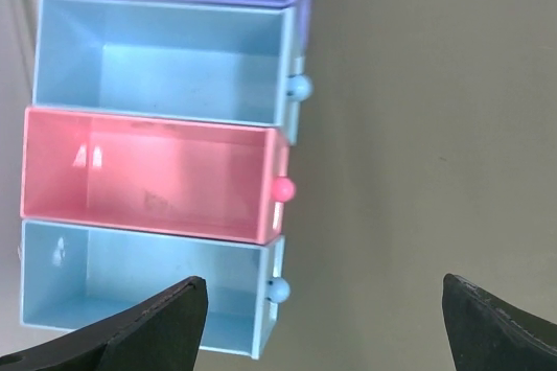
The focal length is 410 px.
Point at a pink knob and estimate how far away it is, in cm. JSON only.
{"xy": [283, 186], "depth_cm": 28.9}
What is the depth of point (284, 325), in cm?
33.9
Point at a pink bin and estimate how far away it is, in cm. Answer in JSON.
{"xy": [128, 172], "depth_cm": 33.7}
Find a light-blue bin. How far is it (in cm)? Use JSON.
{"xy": [83, 274], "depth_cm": 33.7}
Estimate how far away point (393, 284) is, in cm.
33.3
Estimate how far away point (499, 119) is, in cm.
32.2
